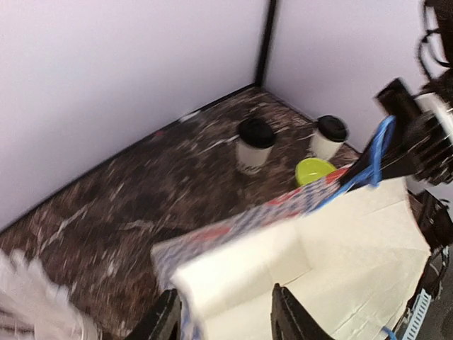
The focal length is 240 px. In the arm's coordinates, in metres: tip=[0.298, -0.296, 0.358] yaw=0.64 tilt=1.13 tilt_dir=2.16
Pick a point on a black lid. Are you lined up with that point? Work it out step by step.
Black lid: pixel (255, 131)
Where the gripper would land if it went straight down: (208, 333)
Gap right in the image ≈ 0.090 m
Gap up in the image ≈ 0.368 m
Image right, in the arm's axes = (cos(yaw), sin(yaw)) = (cos(0.64), sin(0.64)) = (0.802, 0.597)
Image up, in the arm's axes = (-sin(yaw), cos(yaw)) = (-0.597, 0.802)
Move = gap right * image right + gap up * image up = 0.090 * (0.802, 0.597) + 0.368 * (-0.597, 0.802) = (-0.148, 0.349) m
Target = tip + move = (0.298, -0.296) + (-0.148, 0.349) = (0.150, 0.053) m
Length of the move = sqrt((-0.148)^2 + 0.349^2) = 0.379 m
Lined up (within 0.02 m)? 0.379 >= 0.02, so no
